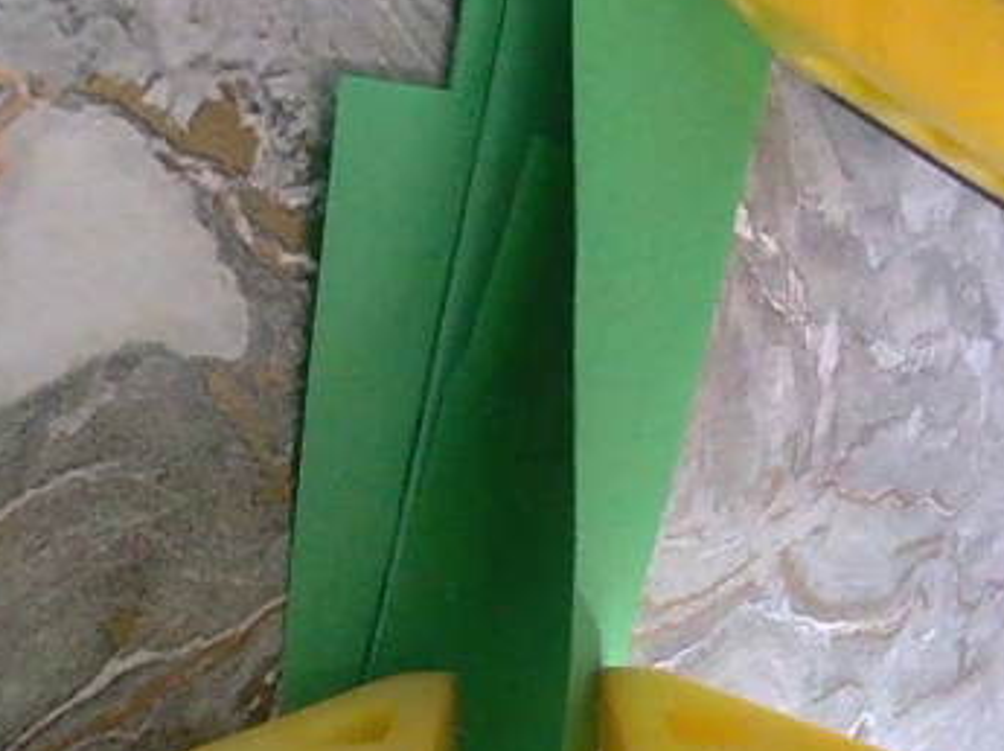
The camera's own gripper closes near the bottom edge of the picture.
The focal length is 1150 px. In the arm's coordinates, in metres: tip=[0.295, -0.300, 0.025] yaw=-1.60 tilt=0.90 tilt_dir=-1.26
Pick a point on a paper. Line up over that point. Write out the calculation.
Paper: pixel (566, 336)
Going straight down, the gripper lands at: (481, 715)
Gap right in the image: about 0.014 m
Gap up in the image: about 0.029 m
Image right, in the arm's axes = (cos(yaw), sin(yaw)) = (cos(-1.60), sin(-1.60)) = (-0.029, -1.000)
Image up, in the arm's axes = (-sin(yaw), cos(yaw)) = (1.000, -0.029)
Move = gap right * image right + gap up * image up = 0.014 * (-0.029, -1.000) + 0.029 * (1.000, -0.029) = (0.029, -0.015) m
New position = tip + move = (0.295, -0.300) + (0.029, -0.015) = (0.324, -0.315) m
Length of the move = sqrt(0.029^2 + (-0.015)^2) = 0.033 m
Lined up already (within 0.02 m)? 0.033 >= 0.02, so no
